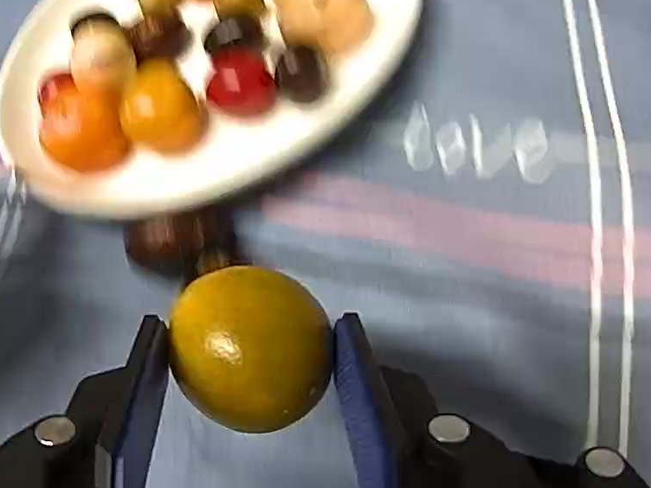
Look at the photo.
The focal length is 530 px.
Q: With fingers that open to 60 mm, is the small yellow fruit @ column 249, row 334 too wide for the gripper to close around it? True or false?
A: False
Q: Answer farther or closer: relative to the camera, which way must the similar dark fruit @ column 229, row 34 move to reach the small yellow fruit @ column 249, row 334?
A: Closer
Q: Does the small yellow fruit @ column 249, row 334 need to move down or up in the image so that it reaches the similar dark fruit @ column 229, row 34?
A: Up
